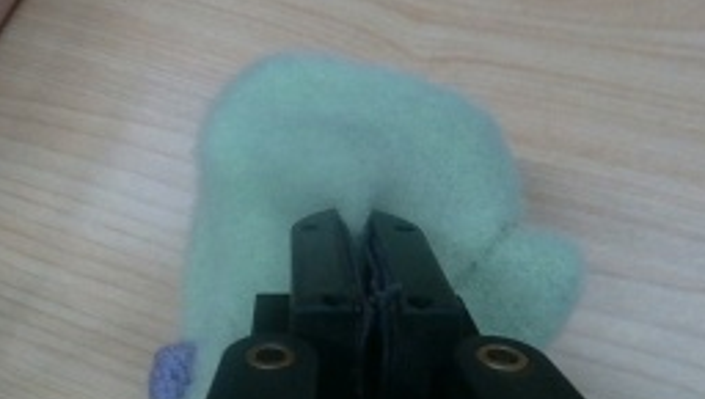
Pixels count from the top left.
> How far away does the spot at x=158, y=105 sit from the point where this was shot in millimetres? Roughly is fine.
200 millimetres
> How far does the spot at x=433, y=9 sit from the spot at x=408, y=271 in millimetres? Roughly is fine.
146 millimetres
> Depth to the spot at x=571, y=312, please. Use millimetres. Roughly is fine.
168 millimetres
